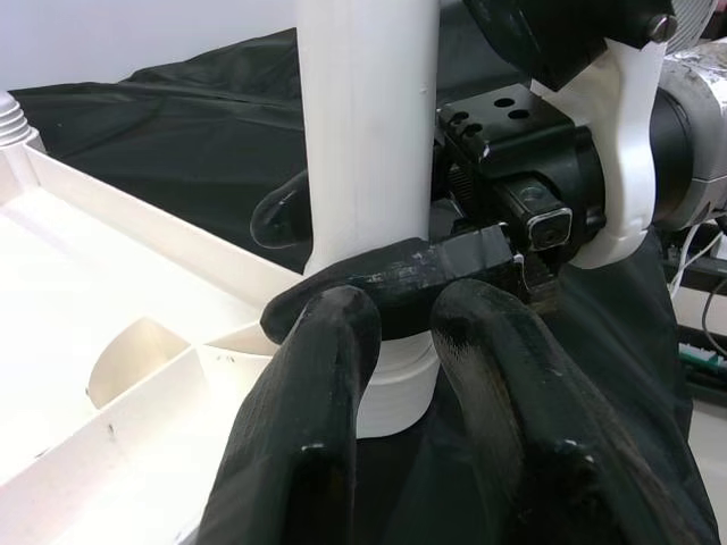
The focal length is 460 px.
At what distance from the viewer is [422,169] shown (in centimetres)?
12.7

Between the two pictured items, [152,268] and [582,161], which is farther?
[152,268]

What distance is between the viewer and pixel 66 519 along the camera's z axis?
13.6cm

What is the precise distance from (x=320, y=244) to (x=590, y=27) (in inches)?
3.40

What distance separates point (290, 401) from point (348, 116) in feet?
0.255

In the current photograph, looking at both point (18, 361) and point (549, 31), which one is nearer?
point (549, 31)

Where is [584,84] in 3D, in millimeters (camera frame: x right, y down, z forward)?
(57, -49, 120)

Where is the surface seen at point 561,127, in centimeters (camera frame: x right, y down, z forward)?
(5.3, -3.9, 12.6)

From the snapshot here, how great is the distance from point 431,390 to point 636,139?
0.343 ft

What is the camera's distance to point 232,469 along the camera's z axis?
2.32 inches

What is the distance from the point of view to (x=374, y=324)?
0.097m

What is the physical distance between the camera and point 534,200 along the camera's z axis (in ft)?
0.405

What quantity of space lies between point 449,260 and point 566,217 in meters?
0.034

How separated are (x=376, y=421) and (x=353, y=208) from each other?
8.1 cm

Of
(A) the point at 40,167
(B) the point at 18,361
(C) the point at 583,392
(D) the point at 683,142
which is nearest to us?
(C) the point at 583,392

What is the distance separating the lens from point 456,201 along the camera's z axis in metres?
0.152

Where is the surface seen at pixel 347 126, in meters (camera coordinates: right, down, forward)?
(-0.005, -0.036, 0.116)

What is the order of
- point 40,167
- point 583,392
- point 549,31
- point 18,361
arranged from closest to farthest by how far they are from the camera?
point 583,392 → point 549,31 → point 18,361 → point 40,167

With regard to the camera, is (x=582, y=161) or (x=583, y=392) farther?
(x=582, y=161)

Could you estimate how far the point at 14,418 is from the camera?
0.167 metres

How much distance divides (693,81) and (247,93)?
42.7cm

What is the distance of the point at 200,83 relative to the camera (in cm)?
50.7

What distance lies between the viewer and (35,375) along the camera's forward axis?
0.183 metres
